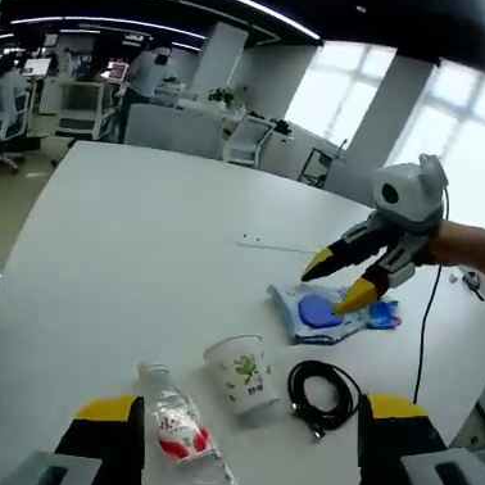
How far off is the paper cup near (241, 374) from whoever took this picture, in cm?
27.2 cm.

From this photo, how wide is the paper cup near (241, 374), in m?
0.056 m.

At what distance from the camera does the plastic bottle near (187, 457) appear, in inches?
7.3 in.

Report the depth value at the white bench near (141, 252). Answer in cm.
44.2 cm.

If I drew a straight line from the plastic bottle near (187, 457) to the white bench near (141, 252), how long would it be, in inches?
13.8 in.

